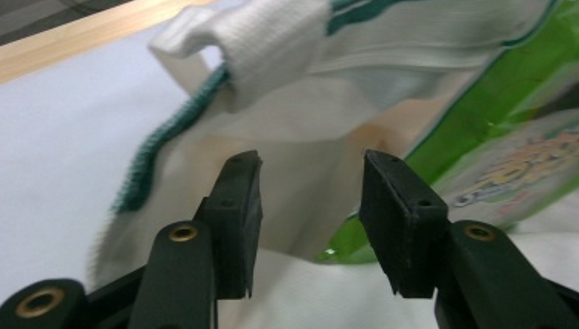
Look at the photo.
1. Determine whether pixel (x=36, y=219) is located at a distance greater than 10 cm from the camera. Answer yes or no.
yes
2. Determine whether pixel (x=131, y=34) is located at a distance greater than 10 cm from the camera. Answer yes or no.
yes
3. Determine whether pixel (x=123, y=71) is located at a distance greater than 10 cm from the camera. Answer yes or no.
yes
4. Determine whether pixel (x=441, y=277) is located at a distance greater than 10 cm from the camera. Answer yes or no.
no
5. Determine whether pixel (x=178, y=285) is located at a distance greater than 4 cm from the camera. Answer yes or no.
yes
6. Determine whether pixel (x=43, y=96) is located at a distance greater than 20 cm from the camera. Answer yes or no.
yes
